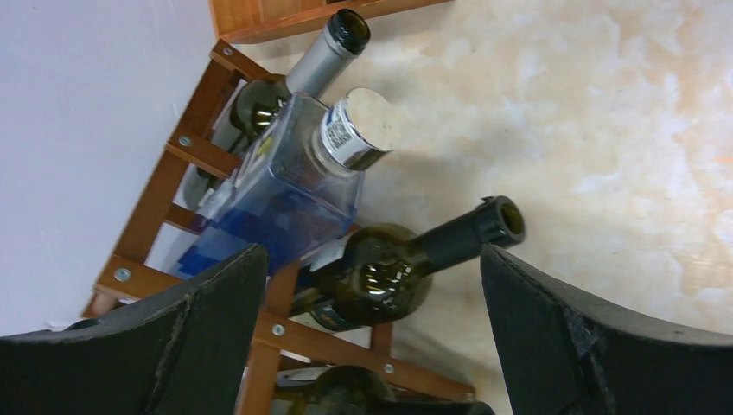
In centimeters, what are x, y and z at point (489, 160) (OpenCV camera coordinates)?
(9.0, -3.6, 28.8)

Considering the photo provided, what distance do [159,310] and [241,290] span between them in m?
0.040

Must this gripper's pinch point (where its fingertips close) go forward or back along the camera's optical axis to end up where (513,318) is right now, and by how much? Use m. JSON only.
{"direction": "back", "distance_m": 0.033}

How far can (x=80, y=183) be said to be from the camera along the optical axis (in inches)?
13.64

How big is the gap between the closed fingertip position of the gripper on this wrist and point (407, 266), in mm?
108

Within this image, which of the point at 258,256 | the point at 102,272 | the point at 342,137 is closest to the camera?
the point at 258,256

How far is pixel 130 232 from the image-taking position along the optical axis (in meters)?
0.236

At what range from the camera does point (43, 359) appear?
4.9cm

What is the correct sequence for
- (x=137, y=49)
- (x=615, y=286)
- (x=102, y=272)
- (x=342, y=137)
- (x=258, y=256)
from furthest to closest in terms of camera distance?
(x=137, y=49) → (x=615, y=286) → (x=102, y=272) → (x=342, y=137) → (x=258, y=256)

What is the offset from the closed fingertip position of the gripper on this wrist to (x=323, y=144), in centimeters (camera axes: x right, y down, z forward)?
(-2.3, -4.9, 2.6)

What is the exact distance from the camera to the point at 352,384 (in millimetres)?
237

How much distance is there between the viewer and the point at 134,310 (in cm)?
8.3

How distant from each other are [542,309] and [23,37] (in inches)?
17.53

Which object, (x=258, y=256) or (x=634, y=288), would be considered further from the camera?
(x=634, y=288)

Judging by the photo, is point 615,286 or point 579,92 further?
point 615,286

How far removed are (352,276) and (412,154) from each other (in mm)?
126

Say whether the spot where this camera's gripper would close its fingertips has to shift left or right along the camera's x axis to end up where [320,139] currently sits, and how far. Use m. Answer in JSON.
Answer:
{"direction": "left", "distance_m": 0.025}

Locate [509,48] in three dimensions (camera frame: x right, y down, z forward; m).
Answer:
(0.094, -0.109, 0.254)

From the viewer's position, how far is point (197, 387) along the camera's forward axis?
91 mm

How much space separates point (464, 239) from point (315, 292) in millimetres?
135

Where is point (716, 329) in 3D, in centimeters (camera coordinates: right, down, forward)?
(20.9, 7.4, 22.5)

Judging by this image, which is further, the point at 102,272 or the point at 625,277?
the point at 625,277

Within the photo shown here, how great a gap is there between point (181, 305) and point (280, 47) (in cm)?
37.8

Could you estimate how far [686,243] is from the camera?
22.2 centimetres

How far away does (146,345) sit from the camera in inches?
2.78

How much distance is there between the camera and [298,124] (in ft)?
0.614

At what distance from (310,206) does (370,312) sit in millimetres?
121
